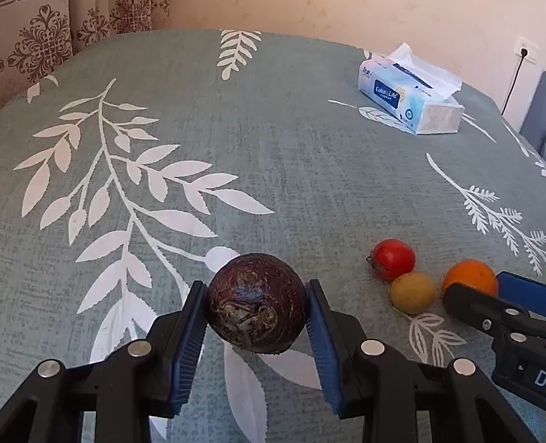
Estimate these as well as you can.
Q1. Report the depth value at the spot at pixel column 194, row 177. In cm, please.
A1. 22.2

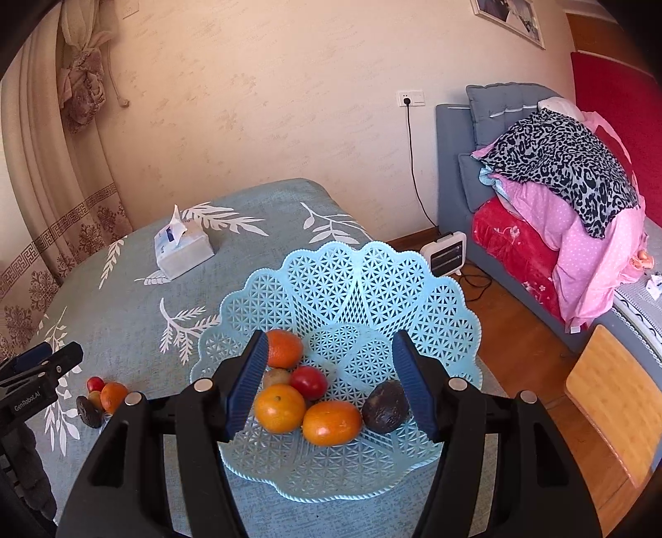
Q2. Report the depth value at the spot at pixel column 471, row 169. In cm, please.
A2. 110.5

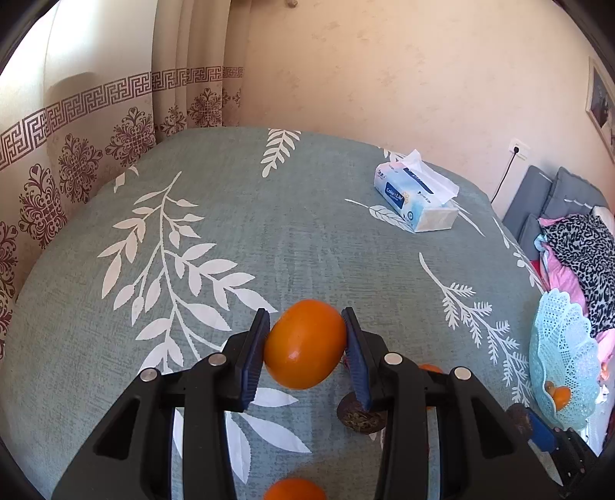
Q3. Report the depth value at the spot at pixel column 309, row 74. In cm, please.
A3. 78.9

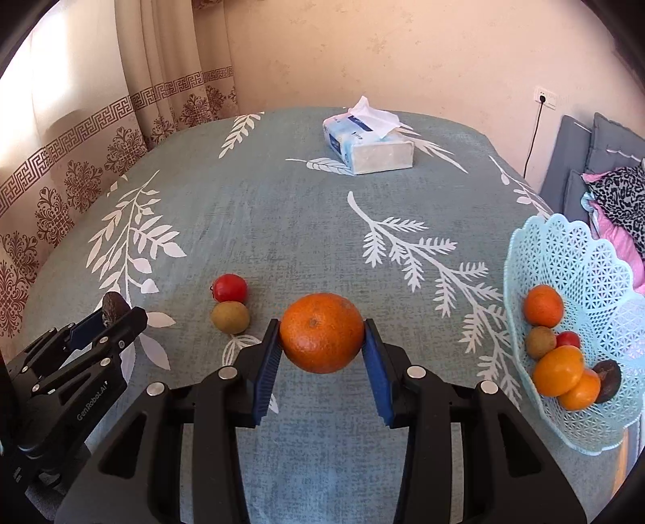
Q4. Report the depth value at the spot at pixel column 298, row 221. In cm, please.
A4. 25.2

